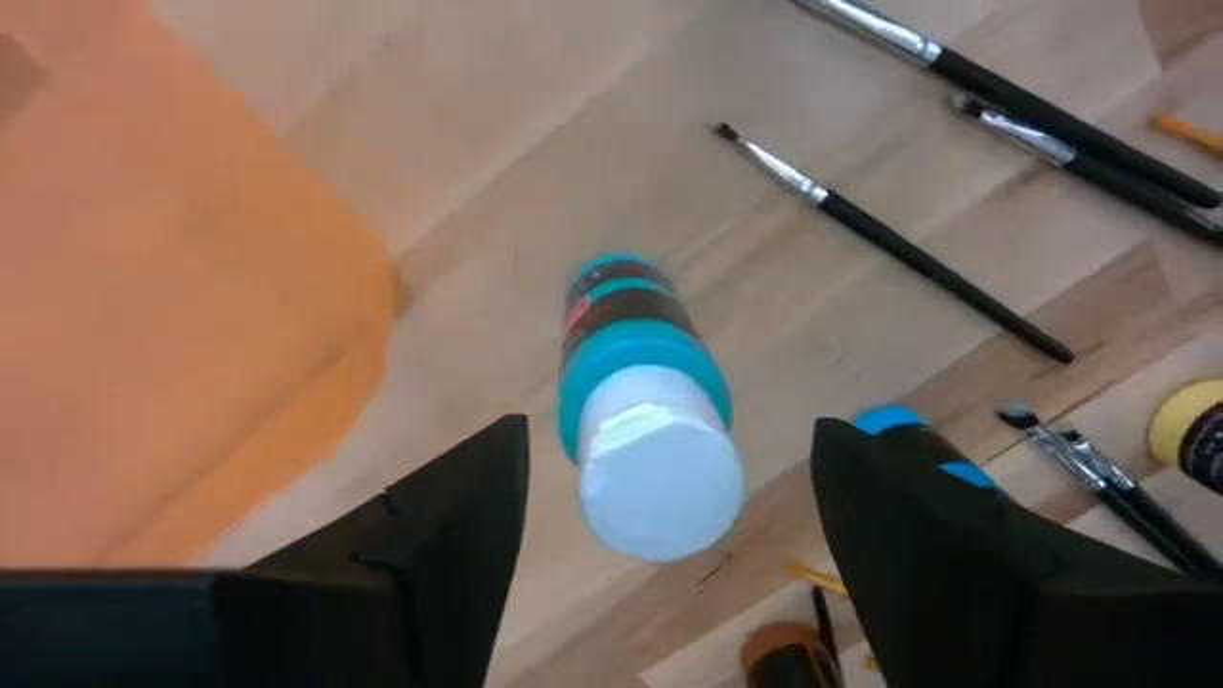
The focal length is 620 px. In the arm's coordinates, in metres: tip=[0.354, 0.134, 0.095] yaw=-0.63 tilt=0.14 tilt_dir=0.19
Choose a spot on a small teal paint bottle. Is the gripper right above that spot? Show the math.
Small teal paint bottle: at (648, 430)
Going straight down, the gripper lands at: (673, 456)
Error right in the picture: about -0.007 m
Error up in the picture: about 0.010 m
Picture right, in the arm's axes = (cos(yaw), sin(yaw)) = (cos(-0.63), sin(-0.63)) = (0.808, -0.589)
Picture up, in the arm's axes = (-sin(yaw), cos(yaw)) = (0.589, 0.808)
Move = error right * picture right + error up * picture up = -0.007 * (0.808, -0.589) + 0.010 * (0.589, 0.808) = (0.000, 0.012) m
Goal = tip + move = (0.354, 0.134) + (0.000, 0.012) = (0.354, 0.146) m
Length of the move = sqrt(0.000^2 + 0.012^2) = 0.012 m
Lined up (within 0.02 m)? 0.012 < 0.02, so yes
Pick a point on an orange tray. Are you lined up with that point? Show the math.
Orange tray: at (155, 287)
Going straight down, the gripper lands at: (673, 456)
Error right in the picture: about -0.137 m
Error up in the picture: about 0.020 m
Picture right, in the arm's axes = (cos(yaw), sin(yaw)) = (cos(-0.63), sin(-0.63)) = (0.808, -0.589)
Picture up, in the arm's axes = (-sin(yaw), cos(yaw)) = (0.589, 0.808)
Move = error right * picture right + error up * picture up = -0.137 * (0.808, -0.589) + 0.020 * (0.589, 0.808) = (-0.099, 0.097) m
Goal = tip + move = (0.354, 0.134) + (-0.099, 0.097) = (0.255, 0.231) m
Length of the move = sqrt((-0.099)^2 + 0.097^2) = 0.139 m
Lined up (within 0.02 m)? 0.139 >= 0.02, so no
